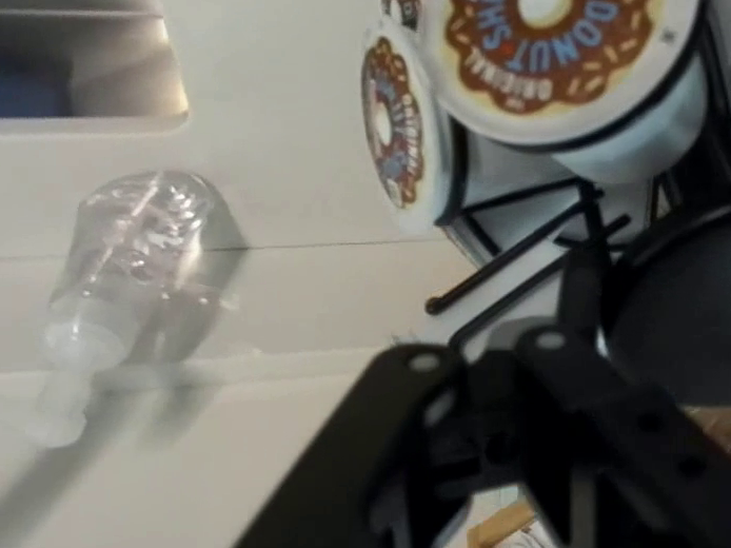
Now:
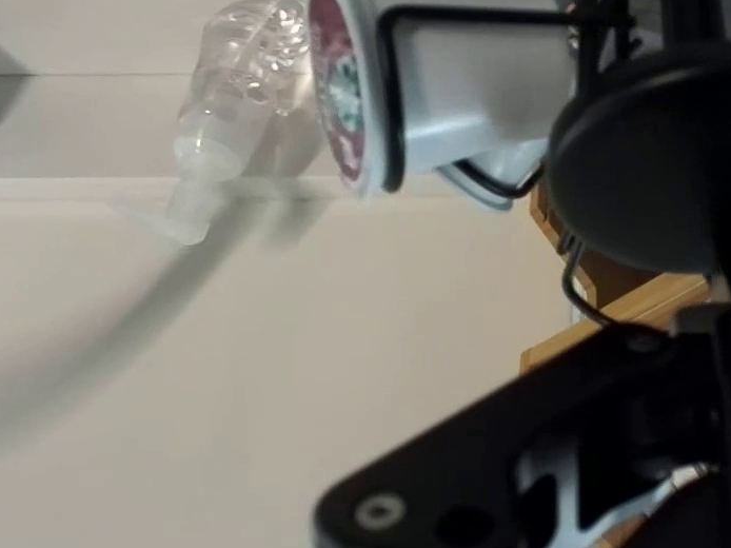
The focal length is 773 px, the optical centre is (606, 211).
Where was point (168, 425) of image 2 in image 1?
out of view
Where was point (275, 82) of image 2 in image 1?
[162, 261]
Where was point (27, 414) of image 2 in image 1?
out of view
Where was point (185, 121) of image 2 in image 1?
[59, 306]
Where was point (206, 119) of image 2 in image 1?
[85, 302]
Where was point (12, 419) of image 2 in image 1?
out of view
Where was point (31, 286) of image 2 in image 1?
out of view
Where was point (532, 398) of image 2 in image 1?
on the gripper
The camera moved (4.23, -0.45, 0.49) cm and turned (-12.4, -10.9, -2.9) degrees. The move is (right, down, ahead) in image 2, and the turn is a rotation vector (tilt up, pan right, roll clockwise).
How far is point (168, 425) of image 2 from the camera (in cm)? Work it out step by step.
Match in image 1: out of view, so can't triangulate
Depth ≈ 45.4 cm
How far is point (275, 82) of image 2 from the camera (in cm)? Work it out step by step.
Match in image 1: (162, 261)
Lens distortion: small
Corrected for the turn = (162, 261) rotated by (12.4, 10.9, 2.9) degrees = (339, 78)
Shift in x = 339 - 275 = 64 px
Pixels from centre = 339 - 606 = -267 px
Depth = (focal length * move right - pixels from centre * move ahead) / shift = (773 * 4.23 - (-267) * 0.49) / 64 = (3269.79 - (-130.83)) / 64 = 3400.62 / 64 = 53.1 cm
